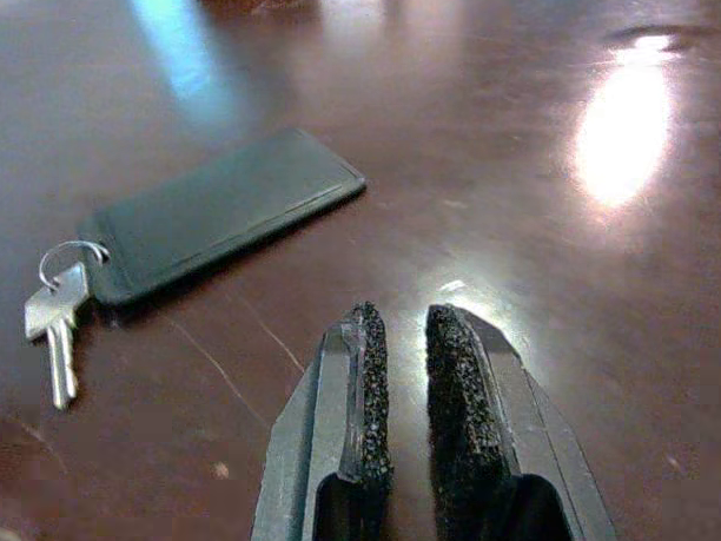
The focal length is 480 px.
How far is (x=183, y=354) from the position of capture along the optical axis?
5.15 inches

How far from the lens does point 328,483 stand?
0.216ft

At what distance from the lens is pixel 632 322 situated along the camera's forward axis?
11.9 cm

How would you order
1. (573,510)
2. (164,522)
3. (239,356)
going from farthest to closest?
(239,356) > (164,522) > (573,510)

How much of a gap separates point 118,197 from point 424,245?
0.428 ft

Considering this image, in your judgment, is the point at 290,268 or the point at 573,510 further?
the point at 290,268

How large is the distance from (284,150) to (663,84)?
15.9 cm

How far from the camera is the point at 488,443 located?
7.0cm

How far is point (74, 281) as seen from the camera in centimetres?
15.2

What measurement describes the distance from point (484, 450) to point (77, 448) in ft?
0.320

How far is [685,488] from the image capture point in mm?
92

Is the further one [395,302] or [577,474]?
[395,302]

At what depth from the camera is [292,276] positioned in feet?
0.485

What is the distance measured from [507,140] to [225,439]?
0.145 m

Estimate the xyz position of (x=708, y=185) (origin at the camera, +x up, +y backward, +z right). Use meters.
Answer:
(0.026, -0.149, 0.108)

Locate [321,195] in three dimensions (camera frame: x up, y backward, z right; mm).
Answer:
(26, -166, -14)

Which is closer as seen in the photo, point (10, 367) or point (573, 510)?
point (573, 510)

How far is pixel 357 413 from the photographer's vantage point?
7.4cm

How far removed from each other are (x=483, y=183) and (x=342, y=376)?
0.109 meters

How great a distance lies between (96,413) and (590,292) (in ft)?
0.430

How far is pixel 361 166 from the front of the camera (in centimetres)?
18.7

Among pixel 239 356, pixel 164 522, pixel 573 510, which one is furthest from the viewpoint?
pixel 239 356

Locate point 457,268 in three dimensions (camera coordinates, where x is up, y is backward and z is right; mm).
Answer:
(1, -140, 28)
